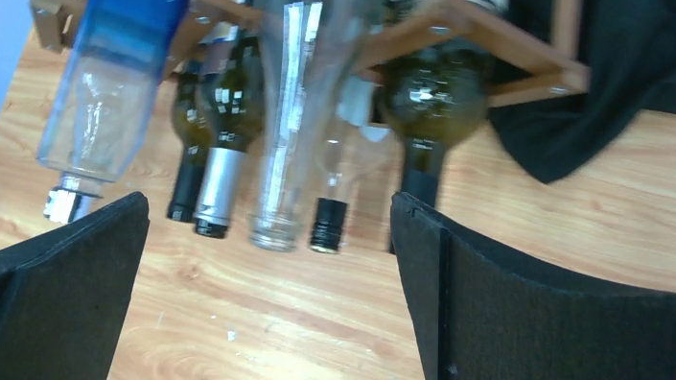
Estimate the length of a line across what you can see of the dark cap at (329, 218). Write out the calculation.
True size ≈ 4.6 cm
Edge pixels: (323, 252), (333, 200)
Size in pixels = √((333 - 323)² + (252 - 200)²) = 53 px
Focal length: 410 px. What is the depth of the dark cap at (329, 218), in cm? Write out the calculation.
Depth = focal length · true size / size in pixels = 410 · 4.6 / 53 = 35.6 cm
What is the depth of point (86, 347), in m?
0.103
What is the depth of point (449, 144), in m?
0.277
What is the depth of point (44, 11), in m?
0.322
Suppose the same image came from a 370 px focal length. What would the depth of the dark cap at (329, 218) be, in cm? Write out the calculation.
Depth = focal length · true size / size in pixels = 370 · 4.6 / 53 = 32.1 cm
